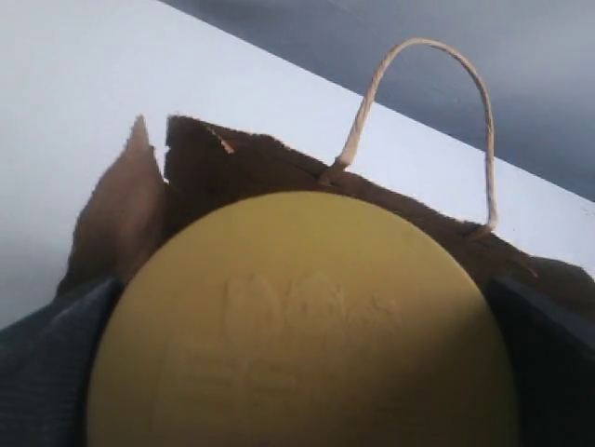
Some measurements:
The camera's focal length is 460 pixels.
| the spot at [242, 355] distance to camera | 8.1 cm. |
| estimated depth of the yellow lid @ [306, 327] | 8.4 cm. |
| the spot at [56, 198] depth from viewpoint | 41.5 cm. |
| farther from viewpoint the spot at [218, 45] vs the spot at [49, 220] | The spot at [218, 45]. |
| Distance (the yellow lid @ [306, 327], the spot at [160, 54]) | 48.2 cm. |
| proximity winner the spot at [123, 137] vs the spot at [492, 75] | The spot at [123, 137]. |
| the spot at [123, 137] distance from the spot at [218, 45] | 16.1 cm. |
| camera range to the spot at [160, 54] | 50.3 cm. |
